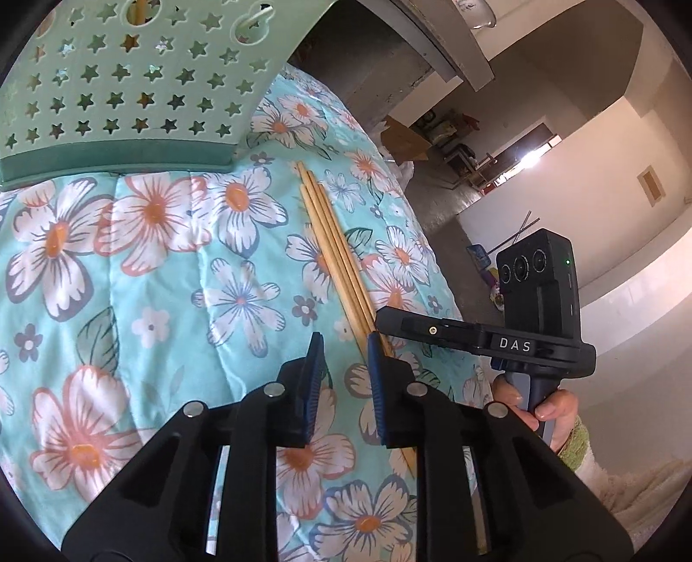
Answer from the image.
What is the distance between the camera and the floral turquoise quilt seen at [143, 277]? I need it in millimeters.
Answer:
98 millimeters.
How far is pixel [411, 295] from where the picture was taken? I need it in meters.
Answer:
0.220 meters.
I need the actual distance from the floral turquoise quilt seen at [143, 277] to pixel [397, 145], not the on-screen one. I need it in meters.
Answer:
1.065 meters.
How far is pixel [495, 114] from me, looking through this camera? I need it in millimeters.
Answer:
3463 millimeters.
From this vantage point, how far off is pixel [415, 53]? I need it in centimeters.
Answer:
38.0 centimeters.
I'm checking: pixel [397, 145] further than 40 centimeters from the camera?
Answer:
Yes.
